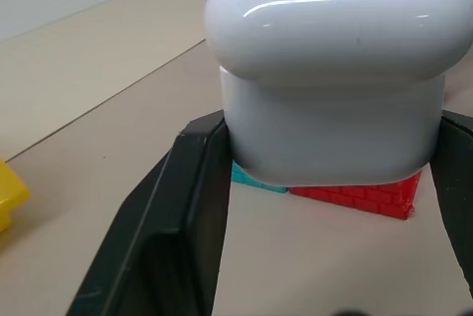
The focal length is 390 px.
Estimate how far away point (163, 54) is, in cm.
47.2
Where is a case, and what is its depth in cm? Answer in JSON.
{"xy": [337, 74], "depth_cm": 7.3}
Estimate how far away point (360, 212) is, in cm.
21.0
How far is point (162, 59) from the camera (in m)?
0.457
